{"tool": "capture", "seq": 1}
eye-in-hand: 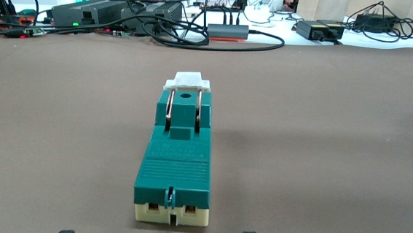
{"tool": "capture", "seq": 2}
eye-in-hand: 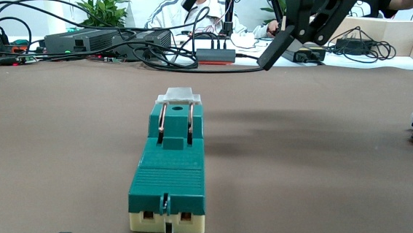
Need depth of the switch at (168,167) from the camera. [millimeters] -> 180 mm.
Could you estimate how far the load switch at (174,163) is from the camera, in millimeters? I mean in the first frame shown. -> 175 mm.
